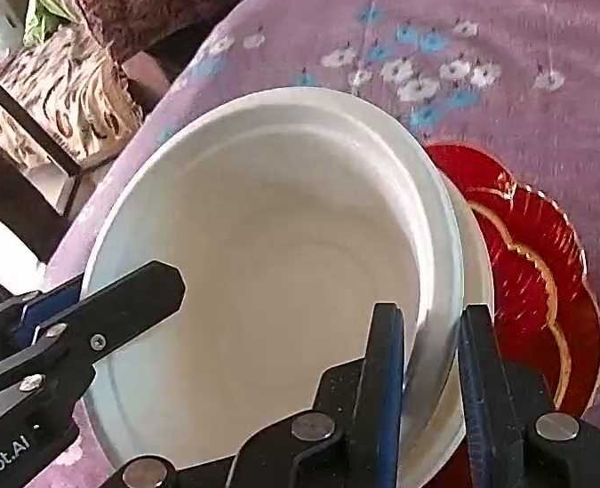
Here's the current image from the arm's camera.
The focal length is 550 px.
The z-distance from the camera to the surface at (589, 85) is 10 inches.
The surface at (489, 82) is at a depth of 12 inches.
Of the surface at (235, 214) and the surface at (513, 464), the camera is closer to the surface at (513, 464).
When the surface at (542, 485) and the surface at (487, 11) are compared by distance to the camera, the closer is the surface at (542, 485).
